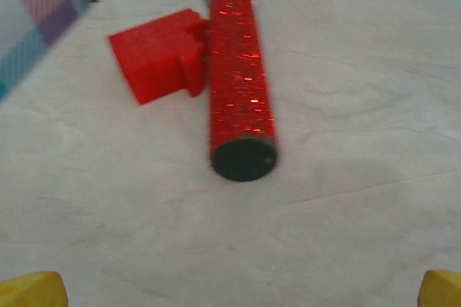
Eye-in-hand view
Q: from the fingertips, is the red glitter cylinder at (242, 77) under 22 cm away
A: Yes
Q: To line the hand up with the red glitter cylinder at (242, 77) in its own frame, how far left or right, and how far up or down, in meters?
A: The gripper should go 0.002 m to the right and 0.021 m up.
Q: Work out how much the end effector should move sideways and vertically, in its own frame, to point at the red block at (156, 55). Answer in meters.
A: In the gripper frame, pointing the fingers straight at the red block at (156, 55) calls for a shift of 0.061 m to the left and 0.028 m up.
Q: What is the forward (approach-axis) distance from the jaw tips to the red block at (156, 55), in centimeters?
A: Around 19.7 cm to go.
